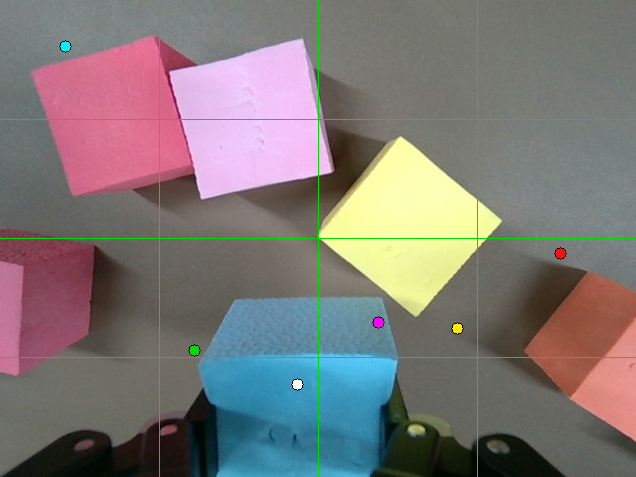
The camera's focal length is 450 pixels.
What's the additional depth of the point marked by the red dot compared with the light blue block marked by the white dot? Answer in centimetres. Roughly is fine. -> 13 cm
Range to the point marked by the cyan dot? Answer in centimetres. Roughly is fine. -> 26 cm
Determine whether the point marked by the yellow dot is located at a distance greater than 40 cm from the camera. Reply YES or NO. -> NO
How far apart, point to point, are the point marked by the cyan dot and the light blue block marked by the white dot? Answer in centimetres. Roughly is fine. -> 25 cm
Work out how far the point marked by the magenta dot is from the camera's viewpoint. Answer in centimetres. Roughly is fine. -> 14 cm
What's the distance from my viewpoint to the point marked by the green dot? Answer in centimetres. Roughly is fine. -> 29 cm
